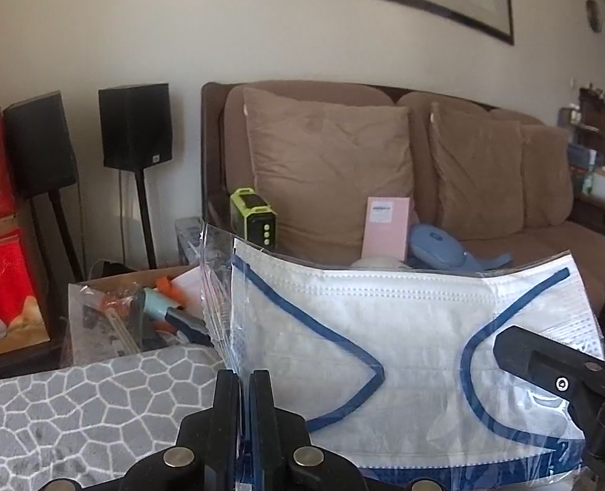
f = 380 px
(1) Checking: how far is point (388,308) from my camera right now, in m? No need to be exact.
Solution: It's roughly 0.16 meters from the lens.
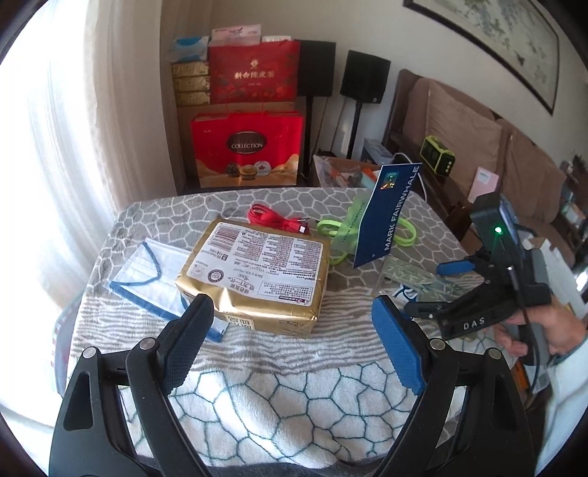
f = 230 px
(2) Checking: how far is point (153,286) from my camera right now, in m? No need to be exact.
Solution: It's roughly 0.23 meters from the lens.
